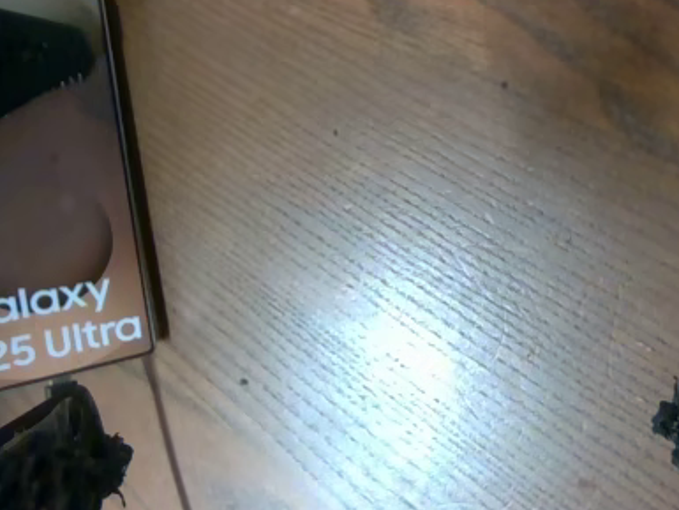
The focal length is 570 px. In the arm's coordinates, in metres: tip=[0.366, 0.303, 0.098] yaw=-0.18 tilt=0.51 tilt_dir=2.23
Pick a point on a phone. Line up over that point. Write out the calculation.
Phone: pixel (27, 210)
Going straight down, the gripper lands at: (492, 285)
Error right in the picture ≈ -0.172 m
Error up in the picture ≈ 0.020 m
Picture right, in the arm's axes = (cos(yaw), sin(yaw)) = (cos(-0.18), sin(-0.18)) = (0.984, -0.179)
Picture up, in the arm's axes = (-sin(yaw), cos(yaw)) = (0.179, 0.984)
Move = error right * picture right + error up * picture up = -0.172 * (0.984, -0.179) + 0.020 * (0.179, 0.984) = (-0.166, 0.050) m
New position = tip + move = (0.366, 0.303) + (-0.166, 0.050) = (0.200, 0.353) m
Length of the move = sqrt((-0.166)^2 + 0.050^2) = 0.173 m
Already lined up (within 0.02 m)? 0.173 >= 0.02, so no
